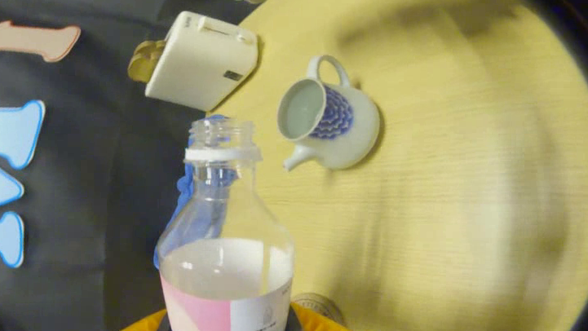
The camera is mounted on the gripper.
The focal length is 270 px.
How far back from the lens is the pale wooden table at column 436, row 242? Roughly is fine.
7 inches

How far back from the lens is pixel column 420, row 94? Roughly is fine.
8 inches

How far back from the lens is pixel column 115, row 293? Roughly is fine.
15 inches

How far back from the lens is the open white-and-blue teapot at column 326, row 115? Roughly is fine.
8 inches

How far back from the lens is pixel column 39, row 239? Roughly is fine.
11 inches

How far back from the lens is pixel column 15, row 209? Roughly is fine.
10 inches

